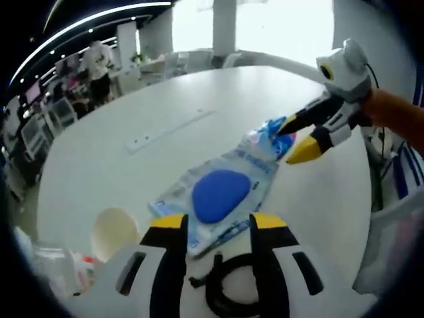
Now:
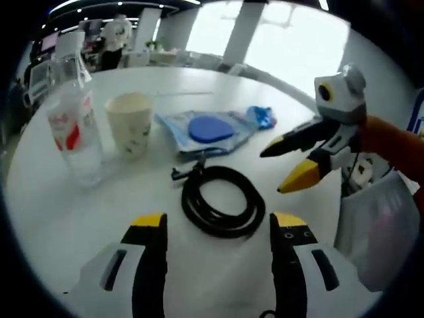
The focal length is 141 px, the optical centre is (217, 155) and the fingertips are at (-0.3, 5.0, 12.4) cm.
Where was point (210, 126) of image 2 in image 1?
[219, 191]
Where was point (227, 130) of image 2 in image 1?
[242, 187]
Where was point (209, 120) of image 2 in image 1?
[216, 177]
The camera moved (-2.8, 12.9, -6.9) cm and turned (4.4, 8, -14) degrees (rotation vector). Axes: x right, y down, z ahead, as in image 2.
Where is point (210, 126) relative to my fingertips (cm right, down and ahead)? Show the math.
In image 1: (219, 191)
Lens distortion: small
Without the rotation = (219, 191) rotated by (-4.4, -8, 14) degrees = (189, 200)
Disparity in y = 200 - 126 = 74 px
Pixels from centre = 200 - 155 = 45 px
Depth = (focal length · move down - pixels from centre · move ahead) / disparity = (141 · 12.9 - 45 · (-6.9)) / 74 = (1818.9 - (-310.5)) / 74 = 2129.4 / 74 = 28.8 cm
Right of the camera = (x - centre x) · depth / focal length = (210 - 217) · 28.8 / 141 = -1.4 cm
Down from the camera = (y - centre y) · depth / focal length = (126 - 155) · 28.8 / 141 = -5.9 cm
From the fingertips = (right, down, depth) - fingertips = (-1.4, -5.9, 28.8) - (-0.3, 5.0, 12.4) = (-1.1, -10.9, 16.4) cm
Would closing now pinch that exact spot? no
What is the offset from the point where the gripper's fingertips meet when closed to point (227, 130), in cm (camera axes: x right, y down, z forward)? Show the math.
In image 1: (242, 187)
Lens distortion: small
Without the rotation = (242, 187) rotated by (-4.4, -8, 14) degrees = (213, 201)
Disparity in y = 201 - 130 = 71 px
Pixels from centre = 201 - 155 = 46 px
Depth = (focal length · move down - pixels from centre · move ahead) / disparity = (141 · 12.9 - 46 · (-6.9)) / 71 = (1818.9 - (-317.4)) / 71 = 2136.3 / 71 = 30.1 cm
Right of the camera = (x - centre x) · depth / focal length = (227 - 217) · 30.1 / 141 = 2.1 cm
Down from the camera = (y - centre y) · depth / focal length = (130 - 155) · 30.1 / 141 = -5.3 cm
From the fingertips = (right, down, depth) - fingertips = (2.1, -5.3, 30.1) - (-0.3, 5.0, 12.4) = (2.4, -10.3, 17.7) cm
Would closing now pinch that exact spot? no
